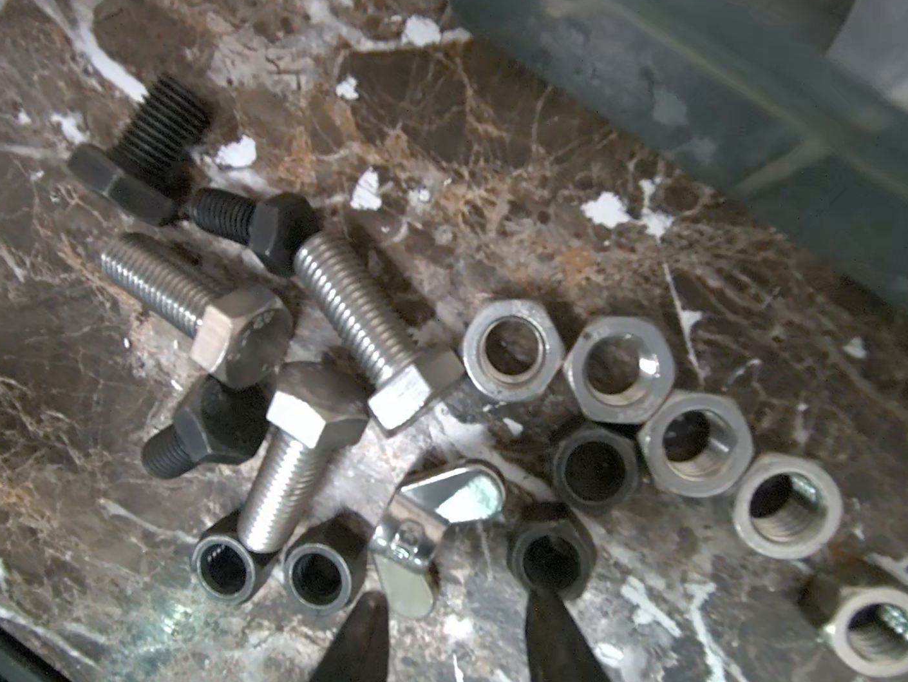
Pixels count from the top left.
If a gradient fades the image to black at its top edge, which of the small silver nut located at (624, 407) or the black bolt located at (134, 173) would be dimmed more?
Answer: the black bolt
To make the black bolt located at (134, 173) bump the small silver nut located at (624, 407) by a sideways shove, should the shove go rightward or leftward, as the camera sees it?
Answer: rightward
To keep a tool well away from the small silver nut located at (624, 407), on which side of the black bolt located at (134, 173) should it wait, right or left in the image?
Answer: left
